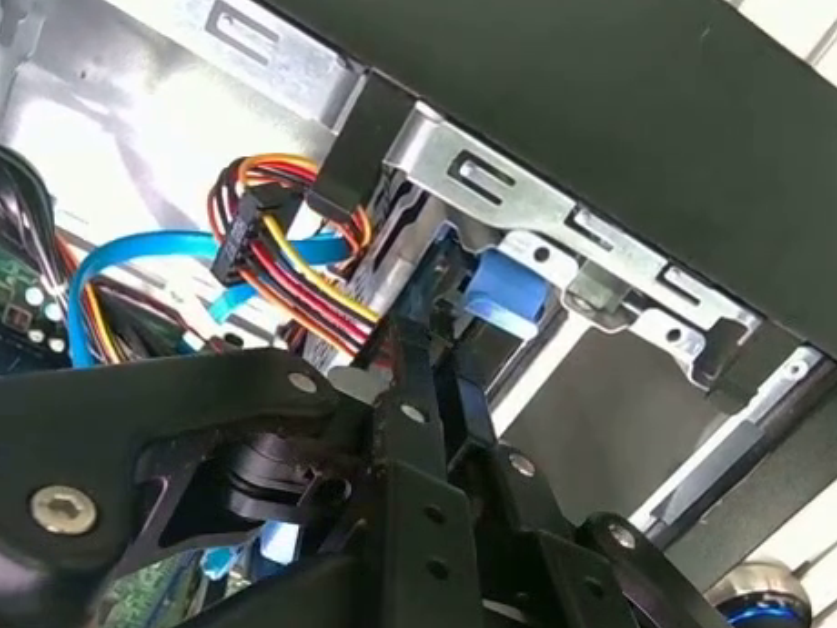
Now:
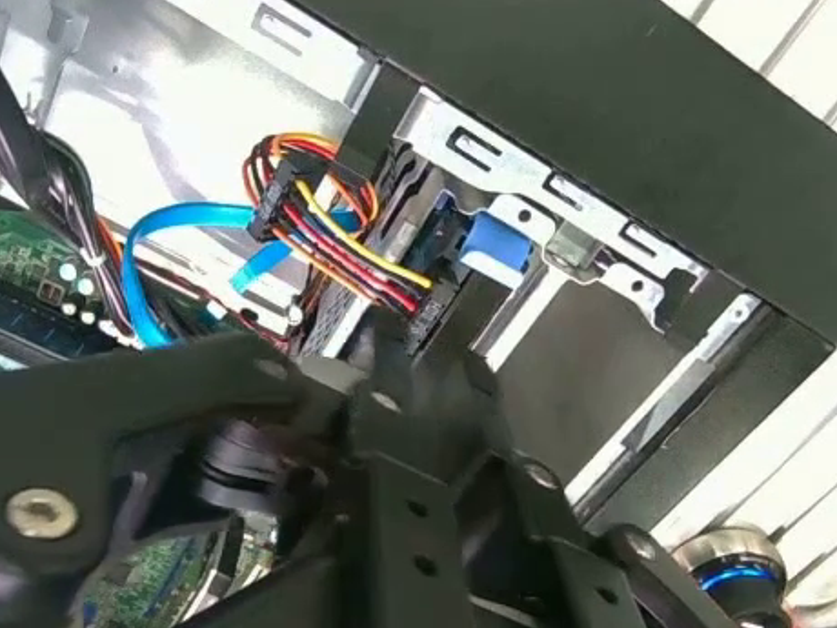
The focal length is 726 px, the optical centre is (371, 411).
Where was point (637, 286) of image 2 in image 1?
[674, 335]
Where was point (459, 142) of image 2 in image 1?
[463, 170]
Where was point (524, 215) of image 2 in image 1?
[542, 254]
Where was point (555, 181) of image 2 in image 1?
[580, 216]
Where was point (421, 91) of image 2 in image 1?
[417, 108]
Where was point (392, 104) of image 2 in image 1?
[381, 123]
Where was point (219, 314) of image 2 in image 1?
[197, 343]
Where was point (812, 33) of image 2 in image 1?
out of view
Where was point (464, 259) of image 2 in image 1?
[468, 306]
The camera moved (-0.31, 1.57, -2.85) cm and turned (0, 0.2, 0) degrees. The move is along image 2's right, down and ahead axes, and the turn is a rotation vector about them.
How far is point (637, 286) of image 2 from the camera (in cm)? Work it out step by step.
In image 1: (674, 335)
Lens distortion: small
Without the rotation = (674, 335) rotated by (0, -0.2, 0) degrees = (671, 335)
Disparity in y = 335 - 286 = 49 px
Pixels from centre = 335 - 411 = -76 px
Depth = (focal length * move down - pixels from centre * move ahead) / disparity = (726 * 1.57 - (-76) * (-2.85)) / 49 = (1139.82 - 216.6) / 49 = 923.22 / 49 = 18.8 cm
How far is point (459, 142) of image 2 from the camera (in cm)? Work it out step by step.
In image 1: (463, 170)
Lens distortion: small
Without the rotation = (463, 170) rotated by (0, -0.2, 0) degrees = (460, 170)
Disparity in y = 170 - 142 = 28 px
Pixels from centre = 170 - 411 = -241 px
Depth = (focal length * move down - pixels from centre * move ahead) / disparity = (726 * 1.57 - (-241) * (-2.85)) / 28 = (1139.82 - 686.85) / 28 = 452.97 / 28 = 16.2 cm
